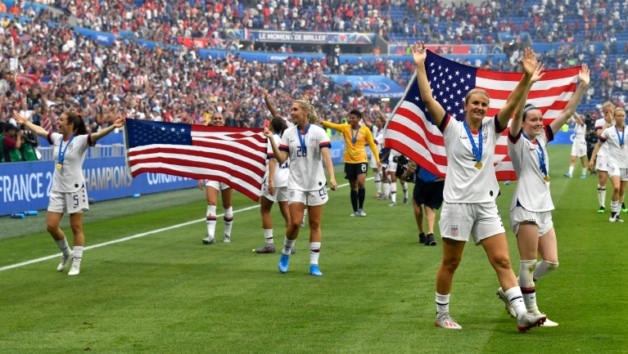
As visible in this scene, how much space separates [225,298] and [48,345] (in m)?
2.79

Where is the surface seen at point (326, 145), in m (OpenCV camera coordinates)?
(0.16, -0.41, 12.67)

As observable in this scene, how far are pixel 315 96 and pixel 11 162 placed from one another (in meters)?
45.7

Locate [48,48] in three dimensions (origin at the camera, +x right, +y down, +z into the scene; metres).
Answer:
(-10.69, -5.18, 38.81)

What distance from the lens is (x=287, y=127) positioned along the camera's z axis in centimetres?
1531

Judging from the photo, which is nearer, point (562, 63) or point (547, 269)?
point (547, 269)

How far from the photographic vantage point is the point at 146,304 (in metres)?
10.6

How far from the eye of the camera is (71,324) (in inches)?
372

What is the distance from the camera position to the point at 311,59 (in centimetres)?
7325

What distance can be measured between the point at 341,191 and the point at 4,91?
37.1 feet

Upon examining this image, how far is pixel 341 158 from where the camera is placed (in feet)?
153

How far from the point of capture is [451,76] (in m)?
10.8

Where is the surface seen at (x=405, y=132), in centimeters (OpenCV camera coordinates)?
(100, -49, 1054)

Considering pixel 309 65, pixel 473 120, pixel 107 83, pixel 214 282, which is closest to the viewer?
pixel 473 120

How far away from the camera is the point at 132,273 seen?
13.2 m

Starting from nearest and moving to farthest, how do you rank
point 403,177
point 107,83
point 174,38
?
point 403,177, point 107,83, point 174,38

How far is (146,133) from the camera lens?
54.9 ft

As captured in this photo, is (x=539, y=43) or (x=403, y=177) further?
(x=539, y=43)

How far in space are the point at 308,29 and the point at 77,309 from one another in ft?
227

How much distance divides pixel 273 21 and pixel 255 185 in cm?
6182

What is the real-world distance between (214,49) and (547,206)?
55.0 metres

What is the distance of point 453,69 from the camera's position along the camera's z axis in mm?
10875

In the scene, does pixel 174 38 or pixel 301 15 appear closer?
pixel 174 38
